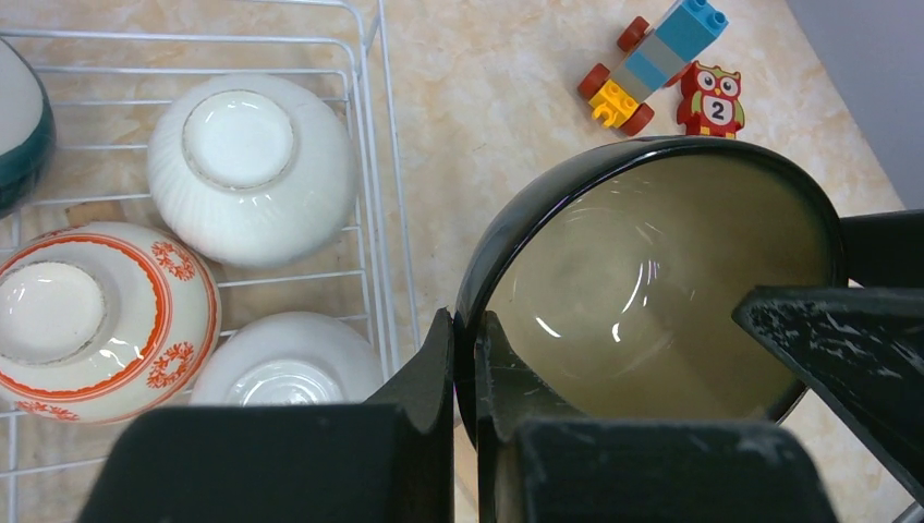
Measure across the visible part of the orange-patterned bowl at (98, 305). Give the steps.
Actual size ≈ 10.4 cm
Opposite edges: (110, 222), (110, 422)
Size in the image = 422 - 222 = 200 px
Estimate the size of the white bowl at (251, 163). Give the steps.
Actual size ≈ 10.6 cm
Opposite edges: (252, 74), (252, 266)
Size in the image = 266 - 74 = 192 px
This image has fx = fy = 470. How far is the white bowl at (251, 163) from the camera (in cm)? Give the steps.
Depth = focal length × actual size / size in the image = 470 × 10.6 / 192 = 25.9 cm
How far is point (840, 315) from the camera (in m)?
0.12
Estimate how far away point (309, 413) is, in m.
0.03
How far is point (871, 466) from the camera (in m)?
0.40
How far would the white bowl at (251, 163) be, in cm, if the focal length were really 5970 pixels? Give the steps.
Depth = focal length × actual size / size in the image = 5970 × 10.6 / 192 = 329.6 cm
